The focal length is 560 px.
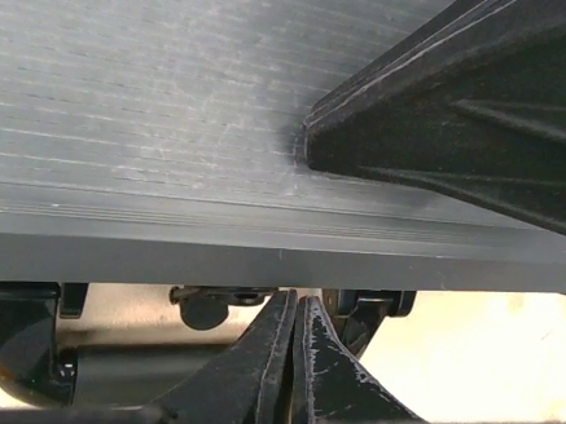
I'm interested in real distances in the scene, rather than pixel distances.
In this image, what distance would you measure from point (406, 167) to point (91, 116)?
0.224 ft

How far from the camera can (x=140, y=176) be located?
12.2 cm

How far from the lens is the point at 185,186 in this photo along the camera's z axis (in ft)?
0.416

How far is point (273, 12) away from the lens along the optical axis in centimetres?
13.0

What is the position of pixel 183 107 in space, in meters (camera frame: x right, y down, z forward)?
(-0.022, -0.023, 0.124)

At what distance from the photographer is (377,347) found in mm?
266

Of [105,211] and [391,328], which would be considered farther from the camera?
[391,328]

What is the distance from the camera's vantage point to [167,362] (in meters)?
0.209

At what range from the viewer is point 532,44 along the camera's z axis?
0.092 metres

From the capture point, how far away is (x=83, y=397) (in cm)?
20.0

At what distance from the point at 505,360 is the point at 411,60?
239 millimetres

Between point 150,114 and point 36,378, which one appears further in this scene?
point 36,378

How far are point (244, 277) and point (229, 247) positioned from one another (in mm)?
12

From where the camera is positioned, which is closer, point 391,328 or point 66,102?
point 66,102

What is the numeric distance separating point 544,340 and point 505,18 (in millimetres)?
263

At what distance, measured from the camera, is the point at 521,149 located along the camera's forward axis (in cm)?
11.5

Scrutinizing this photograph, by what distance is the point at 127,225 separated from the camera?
12.3 cm

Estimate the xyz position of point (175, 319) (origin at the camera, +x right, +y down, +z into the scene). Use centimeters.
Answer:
(-4.3, 4.4, 22.9)

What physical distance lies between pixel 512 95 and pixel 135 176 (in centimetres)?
7.9

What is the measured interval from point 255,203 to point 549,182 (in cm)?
6.7

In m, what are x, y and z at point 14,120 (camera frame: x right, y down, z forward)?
(-0.051, -0.018, 0.111)

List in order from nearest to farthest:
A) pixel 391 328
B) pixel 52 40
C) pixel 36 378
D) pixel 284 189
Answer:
pixel 52 40 → pixel 284 189 → pixel 36 378 → pixel 391 328

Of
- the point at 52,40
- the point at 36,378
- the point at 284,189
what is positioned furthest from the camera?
the point at 36,378
